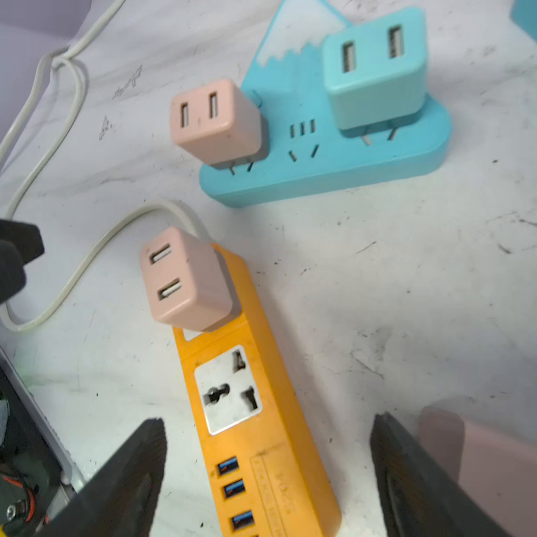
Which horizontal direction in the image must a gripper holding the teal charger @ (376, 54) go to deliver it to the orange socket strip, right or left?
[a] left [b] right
[a] left
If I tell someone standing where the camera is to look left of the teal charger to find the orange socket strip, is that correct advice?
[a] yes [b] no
[a] yes
